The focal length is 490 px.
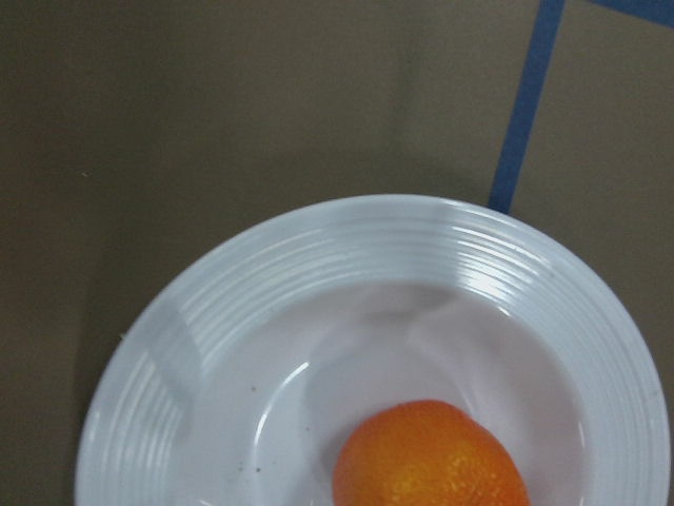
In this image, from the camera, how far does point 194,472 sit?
17.9cm

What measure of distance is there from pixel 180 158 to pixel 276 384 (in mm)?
94

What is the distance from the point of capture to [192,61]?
0.182 m

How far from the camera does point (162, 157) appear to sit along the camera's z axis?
18.5cm

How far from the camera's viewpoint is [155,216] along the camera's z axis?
0.187 metres

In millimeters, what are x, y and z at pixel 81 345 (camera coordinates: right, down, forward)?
(-100, 35, 190)

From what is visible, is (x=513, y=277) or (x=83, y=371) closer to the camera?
(x=513, y=277)

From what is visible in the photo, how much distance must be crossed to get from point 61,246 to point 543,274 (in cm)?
17.7

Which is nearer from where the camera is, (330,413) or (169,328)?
(169,328)

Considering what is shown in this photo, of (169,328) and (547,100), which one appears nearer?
(169,328)

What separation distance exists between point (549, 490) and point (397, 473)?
0.074 meters

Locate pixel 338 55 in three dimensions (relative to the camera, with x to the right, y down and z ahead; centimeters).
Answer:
(0.0, -7.7, 18.7)

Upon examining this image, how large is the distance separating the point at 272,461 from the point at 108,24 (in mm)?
176

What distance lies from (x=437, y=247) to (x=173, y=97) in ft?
0.367

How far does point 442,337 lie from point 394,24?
12.2 centimetres

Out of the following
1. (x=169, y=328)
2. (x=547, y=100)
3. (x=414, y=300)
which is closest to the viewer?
(x=169, y=328)

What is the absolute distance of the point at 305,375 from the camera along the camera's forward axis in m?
0.192

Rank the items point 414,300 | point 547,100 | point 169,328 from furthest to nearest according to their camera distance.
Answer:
point 547,100 → point 414,300 → point 169,328

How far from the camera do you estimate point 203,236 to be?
0.190 metres

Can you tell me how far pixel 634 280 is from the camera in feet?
0.697

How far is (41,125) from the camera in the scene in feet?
0.589

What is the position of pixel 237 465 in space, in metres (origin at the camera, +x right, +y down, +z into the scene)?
(-0.039, 0.081, 0.190)

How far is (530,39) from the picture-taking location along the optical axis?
0.194 m
